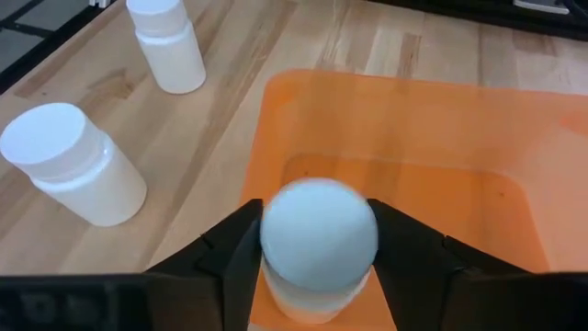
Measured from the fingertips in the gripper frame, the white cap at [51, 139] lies 119 millimeters to the left, 19 millimeters up and 33 millimeters forward.
